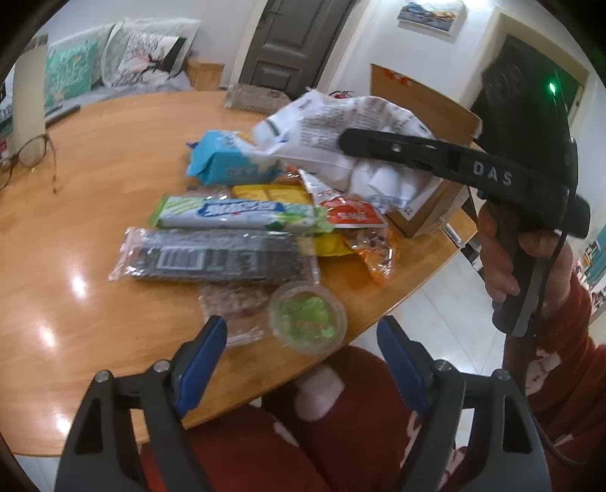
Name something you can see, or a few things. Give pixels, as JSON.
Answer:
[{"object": "green jelly cup", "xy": [307, 322]}]

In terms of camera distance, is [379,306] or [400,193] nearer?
[400,193]

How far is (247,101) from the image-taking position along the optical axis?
412 mm

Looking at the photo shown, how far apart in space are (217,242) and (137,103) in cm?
48.4

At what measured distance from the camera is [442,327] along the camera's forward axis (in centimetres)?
85.4

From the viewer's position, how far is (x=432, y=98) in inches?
6.53

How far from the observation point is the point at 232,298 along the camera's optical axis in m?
0.138

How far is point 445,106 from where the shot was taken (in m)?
0.158

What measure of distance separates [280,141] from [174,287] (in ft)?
0.378

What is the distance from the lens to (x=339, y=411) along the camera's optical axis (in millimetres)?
146

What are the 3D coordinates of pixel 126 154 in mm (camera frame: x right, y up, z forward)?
(-218, 127, 206)

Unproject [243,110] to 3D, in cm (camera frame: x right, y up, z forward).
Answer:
(-13.0, 32.1, 42.6)

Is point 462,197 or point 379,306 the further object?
point 462,197

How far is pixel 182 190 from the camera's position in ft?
0.642

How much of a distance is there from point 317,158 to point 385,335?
0.359ft

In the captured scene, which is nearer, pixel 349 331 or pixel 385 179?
pixel 385 179

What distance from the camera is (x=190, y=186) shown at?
0.670 feet

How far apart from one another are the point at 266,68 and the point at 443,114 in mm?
2154
